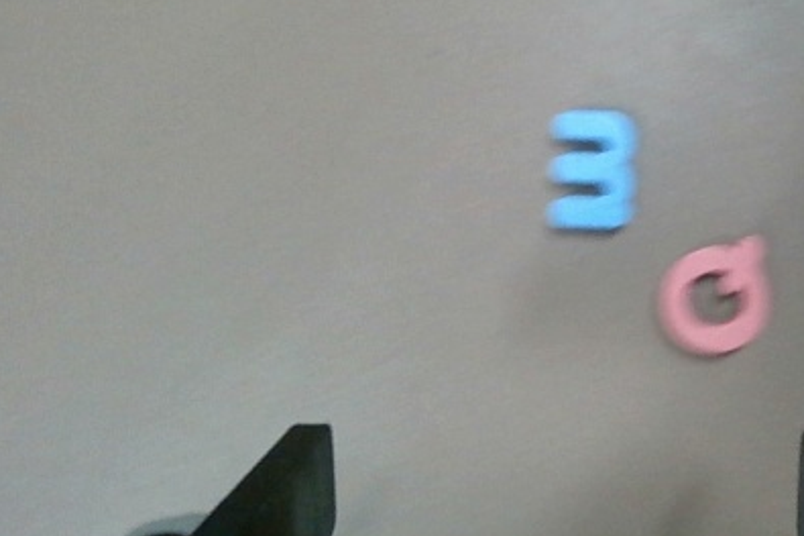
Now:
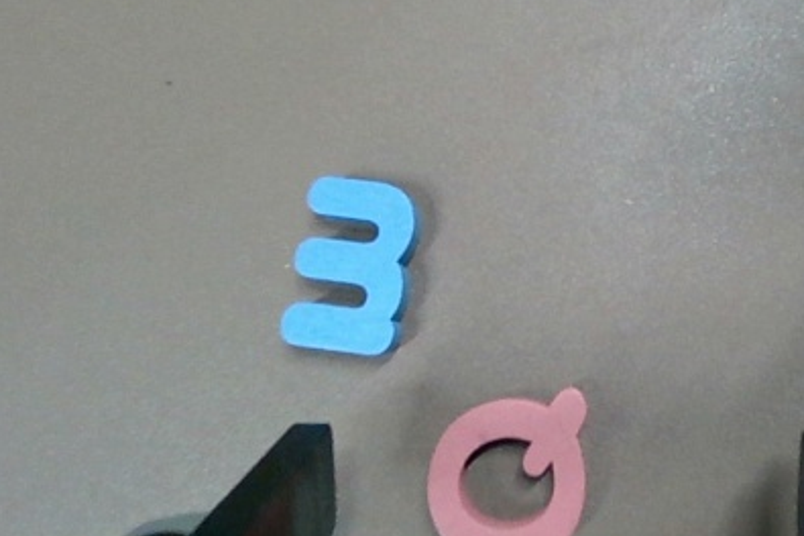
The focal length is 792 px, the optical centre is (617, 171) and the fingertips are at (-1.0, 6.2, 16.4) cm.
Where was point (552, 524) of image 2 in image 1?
[749, 320]
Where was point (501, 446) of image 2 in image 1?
[708, 277]
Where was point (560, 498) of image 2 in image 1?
[753, 303]
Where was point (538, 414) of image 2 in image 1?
[730, 254]
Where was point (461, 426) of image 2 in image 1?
[679, 267]
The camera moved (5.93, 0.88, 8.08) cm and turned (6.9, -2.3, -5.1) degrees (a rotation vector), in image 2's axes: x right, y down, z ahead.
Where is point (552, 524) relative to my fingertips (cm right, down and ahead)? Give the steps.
Match in image 1: (749, 320)
Lens distortion: small
Without the rotation = (749, 320) rotated by (-6.9, 2.3, 5.1) degrees = (768, 436)
Disparity in x = 768 - 552 = 216 px
Pixels from centre = 768 - 617 = 151 px
Depth = (focal length · move right - pixels from centre · move ahead) / disparity = (792 · 5.93 - 151 · 8.08) / 216 = (4696.56 - 1220.08) / 216 = 3476.48 / 216 = 16.1 cm
Right of the camera = (x - centre x) · depth / focal length = (552 - 617) · 16.1 / 792 = -1.3 cm
Down from the camera = (y - centre y) · depth / focal length = (524 - 171) · 16.1 / 792 = 7.2 cm
Offset = (right, down, depth) - fingertips = (-1.3, 7.2, 16.1) - (-1.0, 6.2, 16.4) = (-0.3, 1.0, -0.3) cm
Would the fingertips close on that exact spot? yes
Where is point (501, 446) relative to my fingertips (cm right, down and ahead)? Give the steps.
Match in image 1: (708, 277)
Lens distortion: small
Without the rotation = (708, 277) rotated by (-6.9, 2.3, 5.1) degrees = (729, 386)
Disparity in x = 729 - 501 = 228 px
Pixels from centre = 729 - 617 = 112 px
Depth = (focal length · move right - pixels from centre · move ahead) / disparity = (792 · 5.93 - 112 · 8.08) / 228 = (4696.56 - 904.96) / 228 = 3791.6 / 228 = 16.6 cm
Right of the camera = (x - centre x) · depth / focal length = (501 - 617) · 16.6 / 792 = -2.4 cm
Down from the camera = (y - centre y) · depth / focal length = (446 - 171) · 16.6 / 792 = 5.8 cm
Offset = (right, down, depth) - fingertips = (-2.4, 5.8, 16.6) - (-1.0, 6.2, 16.4) = (-1.4, -0.4, 0.2) cm
Would the fingertips close on that exact spot? yes
